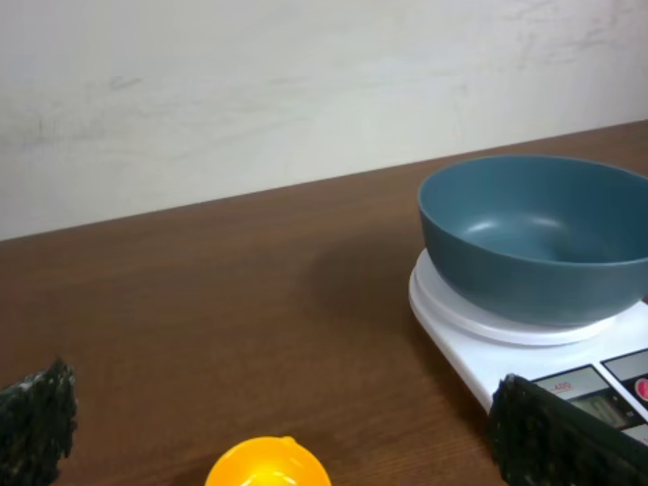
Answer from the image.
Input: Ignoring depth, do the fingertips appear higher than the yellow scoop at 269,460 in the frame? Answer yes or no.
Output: yes
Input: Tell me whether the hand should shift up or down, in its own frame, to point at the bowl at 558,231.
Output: down
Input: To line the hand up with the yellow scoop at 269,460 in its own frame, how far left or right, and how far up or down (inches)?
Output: left 0.4 inches and down 5.8 inches
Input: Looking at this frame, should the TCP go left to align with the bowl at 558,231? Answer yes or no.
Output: no
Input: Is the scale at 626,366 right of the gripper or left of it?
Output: right
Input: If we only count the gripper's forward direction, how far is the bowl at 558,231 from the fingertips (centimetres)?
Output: 26.4 centimetres
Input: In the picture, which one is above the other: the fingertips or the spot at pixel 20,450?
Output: the fingertips
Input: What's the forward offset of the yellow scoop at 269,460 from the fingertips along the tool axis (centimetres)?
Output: 9.6 centimetres
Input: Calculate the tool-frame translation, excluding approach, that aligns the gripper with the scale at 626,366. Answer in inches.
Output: right 8.4 inches and down 4.9 inches
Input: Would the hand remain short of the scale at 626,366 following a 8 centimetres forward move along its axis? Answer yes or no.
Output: yes
